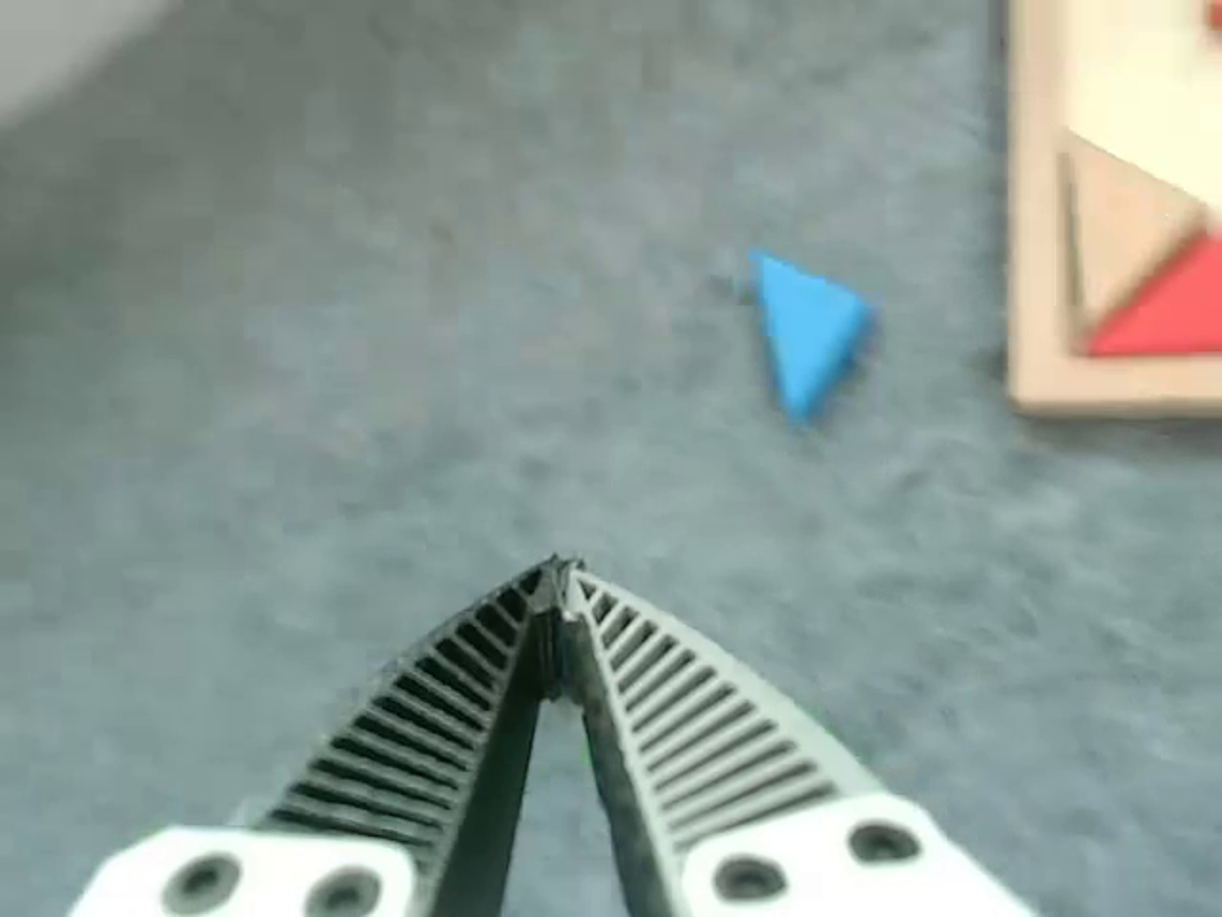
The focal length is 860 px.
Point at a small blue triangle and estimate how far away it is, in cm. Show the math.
Pixel: (812, 329)
Opposite edges: (767, 338), (871, 313)
Size in the image = sqrt((871 - 767)**2 + (338 - 313)**2) = 107 px
Real size ~ 2.4 cm
Depth = focal length * real size / size in the image = 860 * 2.4 / 107 = 19.3 cm
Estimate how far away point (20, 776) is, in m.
0.302
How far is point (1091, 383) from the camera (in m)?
0.176
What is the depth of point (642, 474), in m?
0.224
